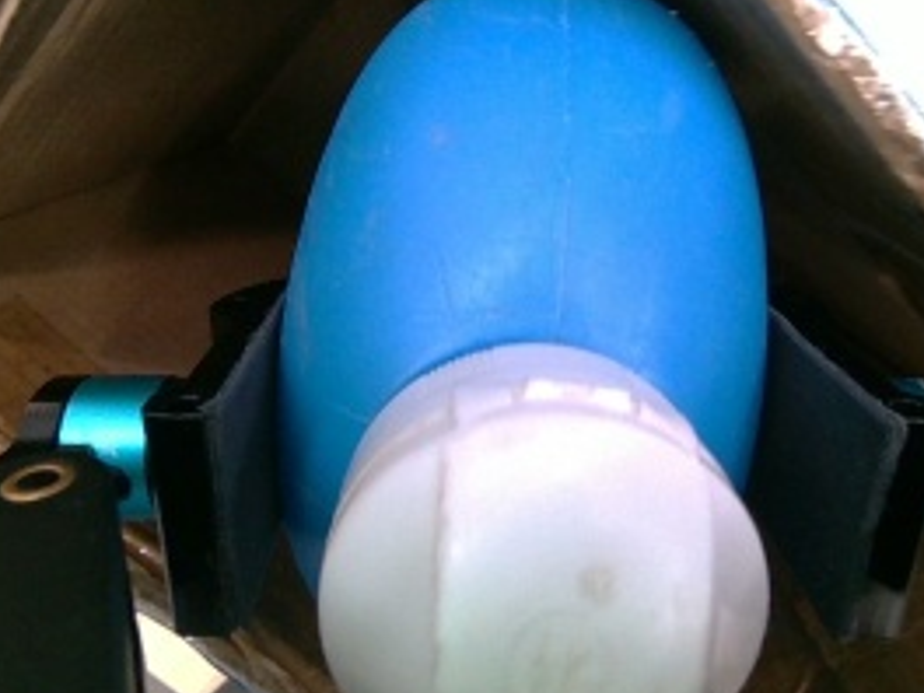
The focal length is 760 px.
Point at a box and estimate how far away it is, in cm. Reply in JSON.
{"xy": [71, 194], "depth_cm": 14.0}
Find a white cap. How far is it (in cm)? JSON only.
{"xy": [544, 579], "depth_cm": 5.6}
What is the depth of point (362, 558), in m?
0.060
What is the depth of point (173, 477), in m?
0.074
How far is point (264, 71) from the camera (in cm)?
20.9
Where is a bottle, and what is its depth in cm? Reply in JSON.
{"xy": [530, 302], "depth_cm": 7.8}
